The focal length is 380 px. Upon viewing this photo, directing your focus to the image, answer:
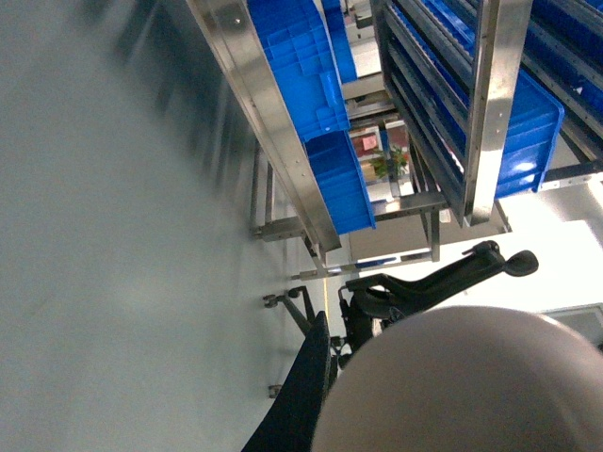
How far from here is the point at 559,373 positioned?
2.84 inches

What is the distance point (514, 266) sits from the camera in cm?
156.5

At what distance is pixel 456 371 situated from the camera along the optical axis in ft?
0.253

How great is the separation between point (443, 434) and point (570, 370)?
0.091 feet

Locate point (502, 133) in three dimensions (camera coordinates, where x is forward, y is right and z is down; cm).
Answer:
(103.9, 52.7, -28.3)

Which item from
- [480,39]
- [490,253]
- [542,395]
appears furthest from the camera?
[490,253]

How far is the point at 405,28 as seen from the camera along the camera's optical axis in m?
1.560

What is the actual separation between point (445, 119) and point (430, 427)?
4.873 feet

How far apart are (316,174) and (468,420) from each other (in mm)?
1216

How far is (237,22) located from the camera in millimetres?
803

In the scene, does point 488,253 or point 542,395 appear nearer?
point 542,395

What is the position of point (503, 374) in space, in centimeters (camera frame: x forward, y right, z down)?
(7.4, 3.8, 2.7)

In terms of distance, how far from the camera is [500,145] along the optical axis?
1.076m

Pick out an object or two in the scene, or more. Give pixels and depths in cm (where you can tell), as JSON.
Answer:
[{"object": "black chair", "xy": [434, 278]}, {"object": "crate-loaded rack", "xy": [311, 122], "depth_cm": 112.6}]

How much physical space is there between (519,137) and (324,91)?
58.0 cm

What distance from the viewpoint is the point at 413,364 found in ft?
0.268

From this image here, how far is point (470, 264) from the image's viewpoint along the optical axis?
1610mm

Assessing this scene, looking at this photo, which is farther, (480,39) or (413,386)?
(480,39)
